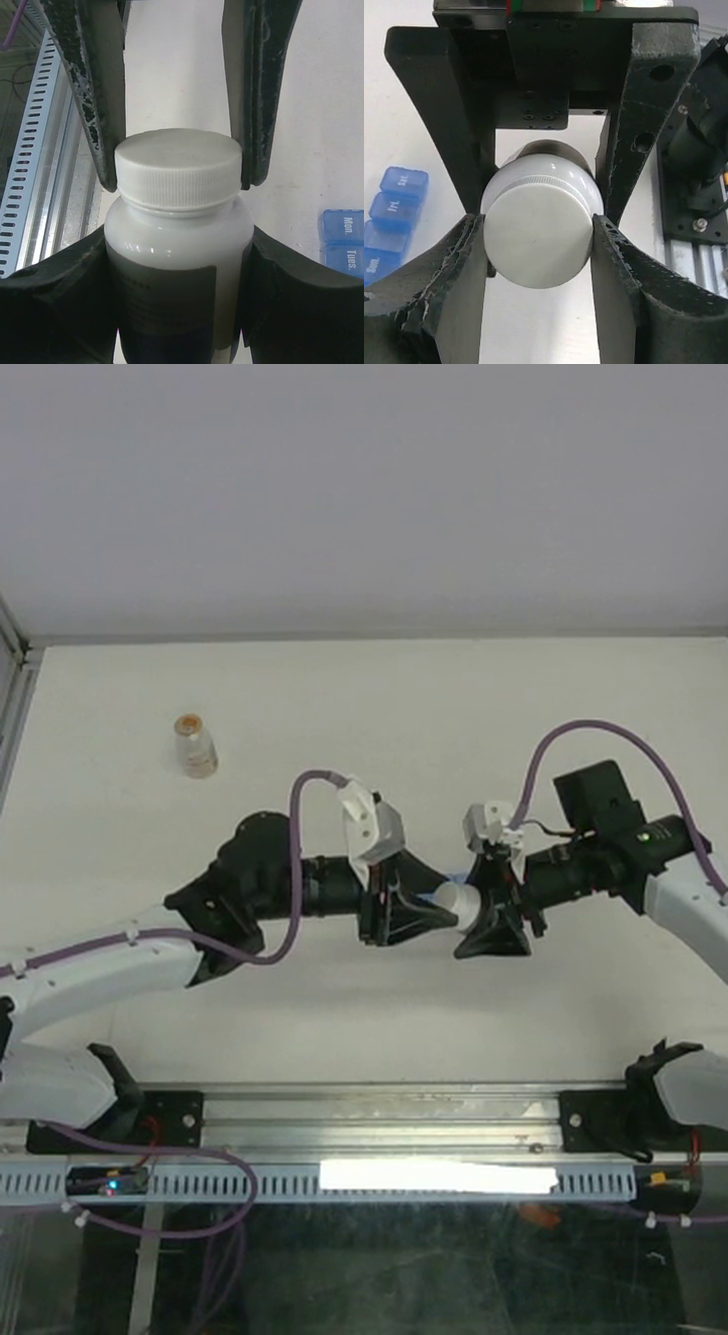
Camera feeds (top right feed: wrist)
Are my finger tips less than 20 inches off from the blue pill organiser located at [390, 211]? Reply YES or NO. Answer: YES
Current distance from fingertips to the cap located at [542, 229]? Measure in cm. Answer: 1.3
